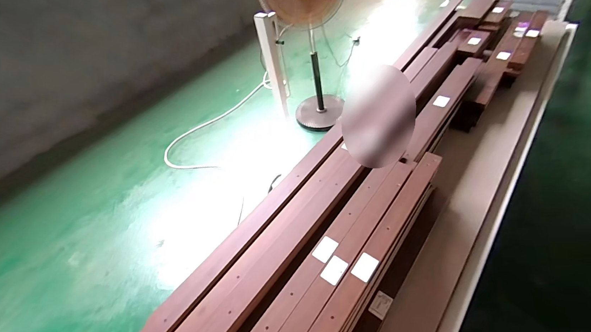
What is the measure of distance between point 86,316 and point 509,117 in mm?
2217

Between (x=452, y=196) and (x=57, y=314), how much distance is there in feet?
6.307

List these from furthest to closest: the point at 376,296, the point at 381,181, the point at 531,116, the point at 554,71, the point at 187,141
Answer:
1. the point at 187,141
2. the point at 554,71
3. the point at 531,116
4. the point at 381,181
5. the point at 376,296

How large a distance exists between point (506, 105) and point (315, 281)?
123.0 cm

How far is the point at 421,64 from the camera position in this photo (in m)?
1.316

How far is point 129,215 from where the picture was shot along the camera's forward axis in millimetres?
1843

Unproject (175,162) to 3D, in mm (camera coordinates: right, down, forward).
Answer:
(-924, -27, 2180)

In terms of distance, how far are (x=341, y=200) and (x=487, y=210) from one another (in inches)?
20.93

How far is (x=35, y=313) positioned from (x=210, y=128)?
1.597 metres

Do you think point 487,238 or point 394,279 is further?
point 487,238

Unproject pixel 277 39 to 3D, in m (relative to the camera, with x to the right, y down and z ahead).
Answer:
(-0.073, -0.513, 1.130)

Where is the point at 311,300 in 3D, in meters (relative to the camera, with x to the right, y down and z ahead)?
(0.035, 0.302, 0.631)

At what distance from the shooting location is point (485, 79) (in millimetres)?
1261

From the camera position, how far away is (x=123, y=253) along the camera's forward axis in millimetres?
1688

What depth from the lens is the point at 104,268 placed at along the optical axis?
64.13 inches

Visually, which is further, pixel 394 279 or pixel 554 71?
pixel 554 71

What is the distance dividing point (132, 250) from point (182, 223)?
12.19 inches

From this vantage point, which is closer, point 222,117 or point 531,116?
point 531,116

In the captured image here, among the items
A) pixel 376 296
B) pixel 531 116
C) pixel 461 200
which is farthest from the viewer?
pixel 531 116

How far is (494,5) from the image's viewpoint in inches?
65.81

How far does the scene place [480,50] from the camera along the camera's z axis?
146.5 cm

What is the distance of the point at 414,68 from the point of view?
1.298 meters

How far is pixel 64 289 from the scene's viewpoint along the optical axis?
5.040 ft
